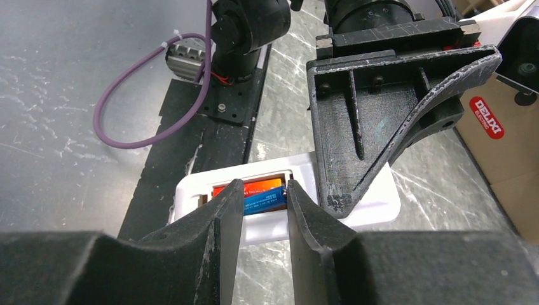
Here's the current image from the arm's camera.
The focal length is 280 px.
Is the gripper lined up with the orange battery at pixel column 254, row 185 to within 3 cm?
Yes
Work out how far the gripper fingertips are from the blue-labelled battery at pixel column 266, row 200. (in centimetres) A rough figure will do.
About 1 cm from the blue-labelled battery at pixel column 266, row 200.
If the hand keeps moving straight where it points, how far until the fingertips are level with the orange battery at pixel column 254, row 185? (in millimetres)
Estimated 7 mm.
